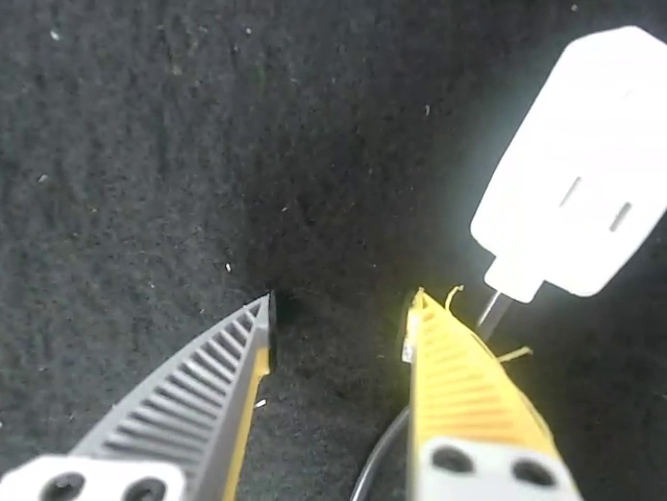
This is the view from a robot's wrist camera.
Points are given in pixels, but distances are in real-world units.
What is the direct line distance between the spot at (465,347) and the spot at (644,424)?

82 mm.

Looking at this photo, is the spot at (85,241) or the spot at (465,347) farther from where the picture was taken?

The spot at (85,241).

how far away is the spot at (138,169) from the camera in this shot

115 mm.

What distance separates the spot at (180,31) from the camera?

107 mm.

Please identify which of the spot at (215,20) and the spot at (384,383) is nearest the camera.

The spot at (215,20).

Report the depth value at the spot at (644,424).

139 mm.

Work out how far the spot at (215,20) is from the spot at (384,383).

102 mm.

